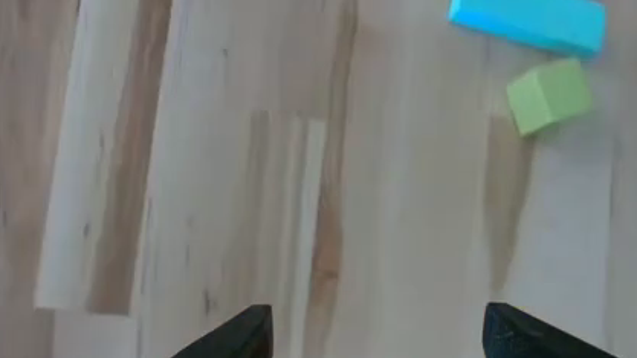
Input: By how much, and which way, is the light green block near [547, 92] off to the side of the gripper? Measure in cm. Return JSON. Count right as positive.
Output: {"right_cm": 10.1}
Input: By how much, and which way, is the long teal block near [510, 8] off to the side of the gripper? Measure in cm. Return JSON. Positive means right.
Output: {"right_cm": 8.7}
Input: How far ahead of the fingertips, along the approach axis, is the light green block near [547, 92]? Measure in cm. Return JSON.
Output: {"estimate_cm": 18.1}
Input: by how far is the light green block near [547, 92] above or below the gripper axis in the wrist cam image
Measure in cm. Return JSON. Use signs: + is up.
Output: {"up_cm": 4.1}
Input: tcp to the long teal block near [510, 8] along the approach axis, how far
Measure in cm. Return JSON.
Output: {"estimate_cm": 21.4}
